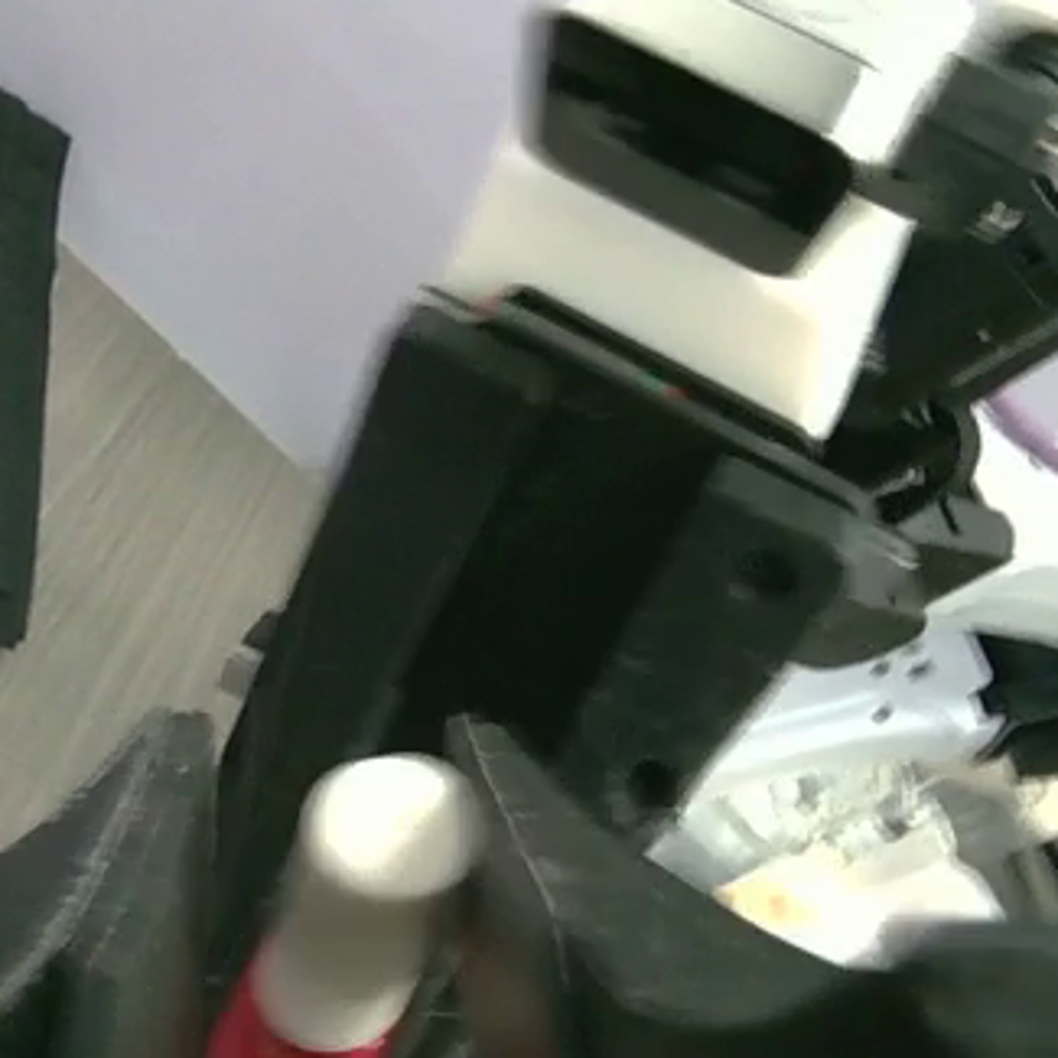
Q: Looking at the white cap @ 392,838, how wide is it?
A: about 0.5 inches
Q: Say the depth of the white cap @ 392,838.
A: about 4.7 inches
